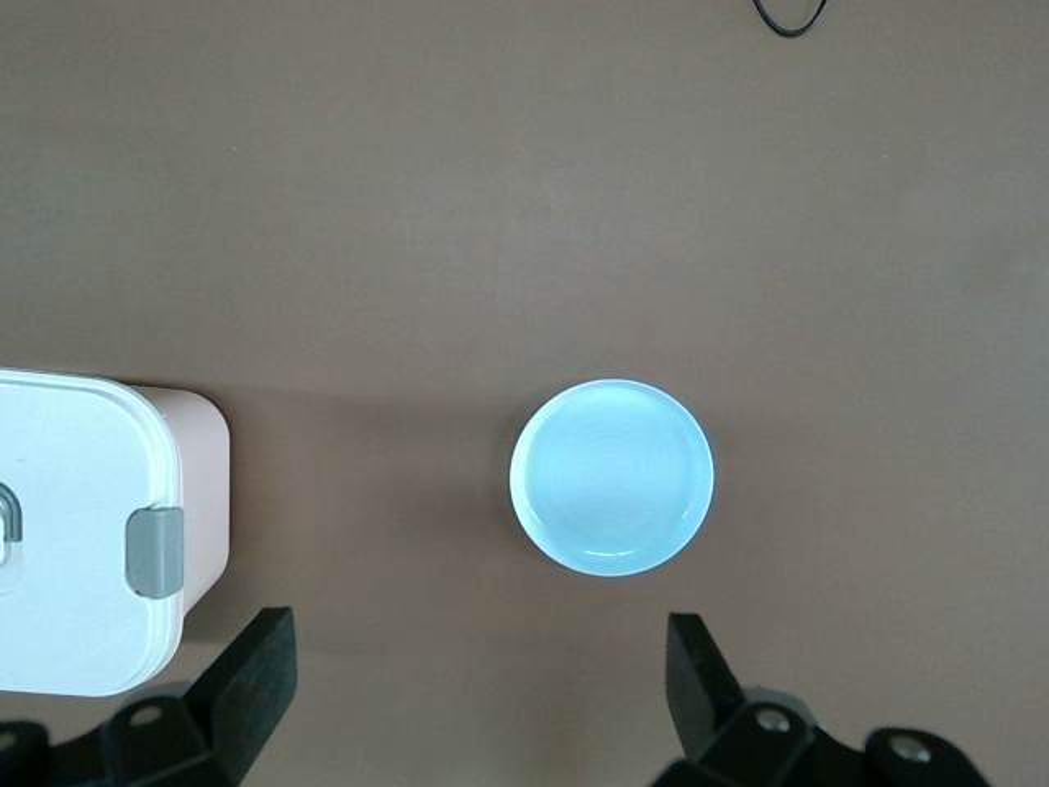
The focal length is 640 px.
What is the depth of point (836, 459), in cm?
58.7
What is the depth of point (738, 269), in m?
0.567
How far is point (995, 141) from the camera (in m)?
0.546
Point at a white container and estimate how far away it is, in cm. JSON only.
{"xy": [115, 471], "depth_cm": 44.3}
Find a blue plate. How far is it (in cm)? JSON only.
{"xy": [613, 463], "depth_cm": 58.6}
